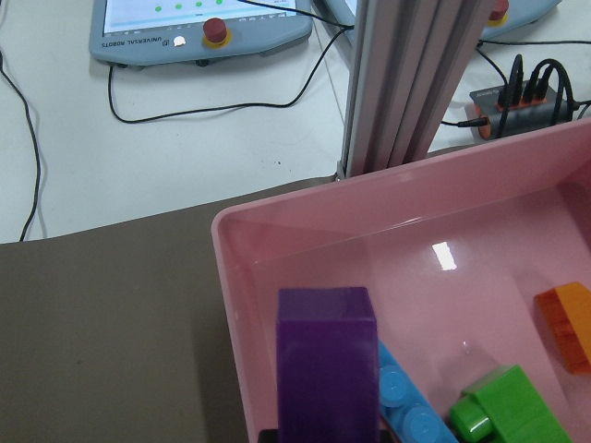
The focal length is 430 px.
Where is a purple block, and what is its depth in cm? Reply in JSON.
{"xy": [329, 365], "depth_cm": 11.1}
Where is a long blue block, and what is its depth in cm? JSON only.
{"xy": [405, 406], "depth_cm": 30.2}
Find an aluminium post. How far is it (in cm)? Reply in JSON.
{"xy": [416, 74], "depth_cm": 24.5}
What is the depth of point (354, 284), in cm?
36.0
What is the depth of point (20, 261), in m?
0.383
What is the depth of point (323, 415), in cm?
11.1
